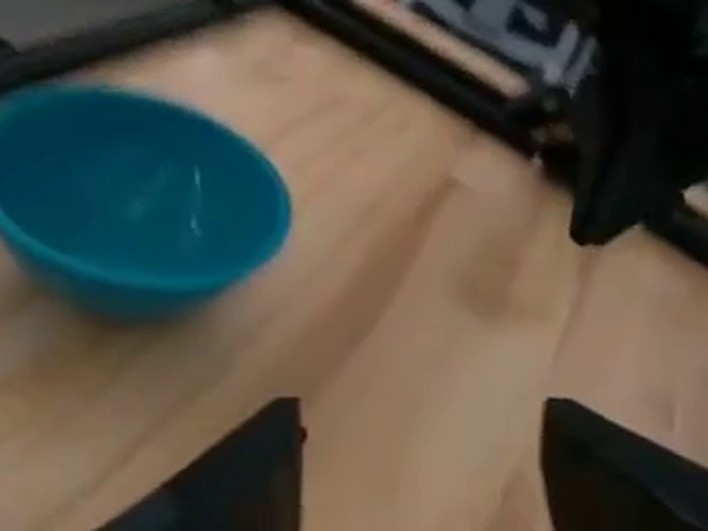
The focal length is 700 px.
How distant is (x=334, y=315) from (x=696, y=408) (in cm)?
27.6

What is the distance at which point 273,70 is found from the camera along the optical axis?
62.5 centimetres

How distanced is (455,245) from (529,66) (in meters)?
1.659

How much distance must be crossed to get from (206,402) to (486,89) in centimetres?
50.3

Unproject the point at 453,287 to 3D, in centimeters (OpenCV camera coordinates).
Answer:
(7.0, 1.5, 49.0)

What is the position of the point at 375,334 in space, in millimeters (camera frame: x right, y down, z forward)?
(13, 42, 424)

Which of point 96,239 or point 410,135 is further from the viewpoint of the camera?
point 410,135

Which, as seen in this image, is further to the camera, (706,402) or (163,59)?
(163,59)

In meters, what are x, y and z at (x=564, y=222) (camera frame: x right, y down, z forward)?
(0.187, -0.038, 0.624)

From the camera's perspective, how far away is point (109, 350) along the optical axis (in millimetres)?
344

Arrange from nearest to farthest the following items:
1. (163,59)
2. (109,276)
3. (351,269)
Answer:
(109,276) < (351,269) < (163,59)

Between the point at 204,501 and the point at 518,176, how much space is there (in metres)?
0.616

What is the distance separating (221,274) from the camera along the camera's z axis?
1.041 feet

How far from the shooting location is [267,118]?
0.563 m

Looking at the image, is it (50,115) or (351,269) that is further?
(351,269)

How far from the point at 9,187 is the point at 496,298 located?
0.318 m

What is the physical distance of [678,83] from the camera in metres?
0.318

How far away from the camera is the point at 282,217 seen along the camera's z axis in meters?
0.360

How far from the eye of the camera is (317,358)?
1.287 feet

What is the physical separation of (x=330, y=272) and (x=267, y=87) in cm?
21.9

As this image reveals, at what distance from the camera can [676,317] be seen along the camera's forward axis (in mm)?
575

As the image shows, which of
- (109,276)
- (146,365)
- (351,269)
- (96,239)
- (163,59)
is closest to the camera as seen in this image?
(109,276)

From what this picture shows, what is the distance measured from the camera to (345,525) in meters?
0.319
